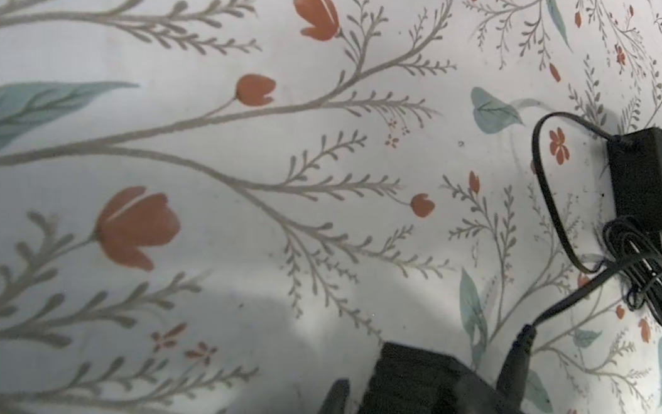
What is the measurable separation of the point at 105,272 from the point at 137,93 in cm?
3.7

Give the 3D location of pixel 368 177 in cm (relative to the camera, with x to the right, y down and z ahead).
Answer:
(1.2, -0.9, 13.0)

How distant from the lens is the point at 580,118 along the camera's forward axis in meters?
0.194

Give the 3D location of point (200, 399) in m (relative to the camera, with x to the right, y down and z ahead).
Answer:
(-0.026, 0.038, 0.101)

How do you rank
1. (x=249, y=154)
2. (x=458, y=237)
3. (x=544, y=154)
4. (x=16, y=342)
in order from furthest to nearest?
(x=544, y=154) > (x=458, y=237) > (x=249, y=154) > (x=16, y=342)

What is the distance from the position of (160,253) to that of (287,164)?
3.6 centimetres

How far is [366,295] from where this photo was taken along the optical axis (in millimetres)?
124

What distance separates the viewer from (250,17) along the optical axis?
118mm

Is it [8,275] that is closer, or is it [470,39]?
[8,275]

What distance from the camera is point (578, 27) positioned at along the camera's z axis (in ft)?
0.688

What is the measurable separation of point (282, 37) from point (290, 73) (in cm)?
1.0

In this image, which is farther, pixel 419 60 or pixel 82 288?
pixel 419 60

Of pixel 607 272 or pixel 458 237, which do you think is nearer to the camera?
pixel 458 237

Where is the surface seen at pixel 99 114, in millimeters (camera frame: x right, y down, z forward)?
(-48, -19, 99)

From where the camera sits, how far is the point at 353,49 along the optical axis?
0.437 ft

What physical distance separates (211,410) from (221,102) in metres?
0.066

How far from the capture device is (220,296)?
4.16 inches

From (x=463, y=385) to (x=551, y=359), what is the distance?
9.2 centimetres

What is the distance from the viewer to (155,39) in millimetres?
106

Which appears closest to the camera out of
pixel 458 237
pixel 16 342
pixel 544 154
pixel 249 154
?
pixel 16 342

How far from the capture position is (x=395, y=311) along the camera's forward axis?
5.03 inches

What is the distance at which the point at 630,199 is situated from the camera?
0.649 ft
